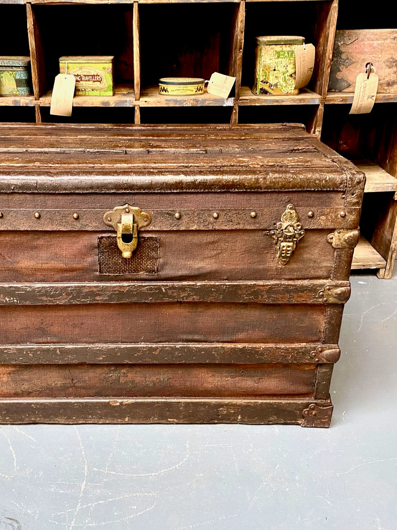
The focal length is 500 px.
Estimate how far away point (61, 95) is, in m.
2.332
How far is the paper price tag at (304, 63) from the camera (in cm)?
234.0
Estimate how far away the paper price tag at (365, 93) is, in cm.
237.9
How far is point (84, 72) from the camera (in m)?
2.365
